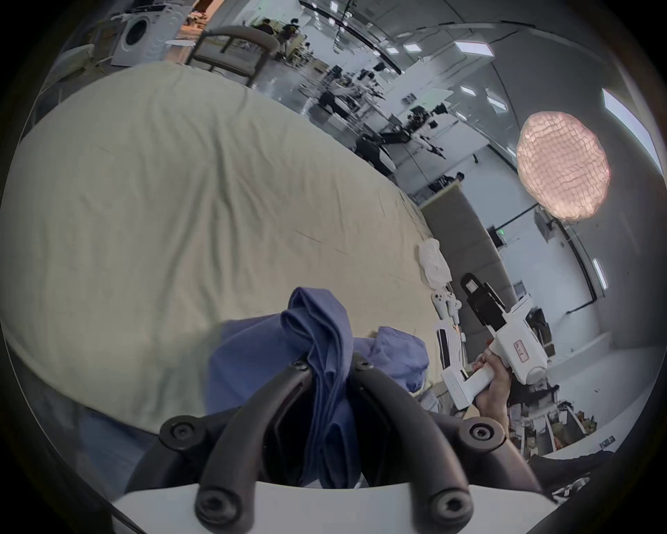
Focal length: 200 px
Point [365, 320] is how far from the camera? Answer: 432 millimetres or so.
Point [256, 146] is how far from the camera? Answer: 440 millimetres or so.
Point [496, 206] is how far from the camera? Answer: 6042 millimetres or so.
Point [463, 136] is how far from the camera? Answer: 2262 millimetres or so.
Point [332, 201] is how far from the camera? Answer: 560 millimetres or so.
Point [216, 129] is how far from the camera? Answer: 365 millimetres or so.
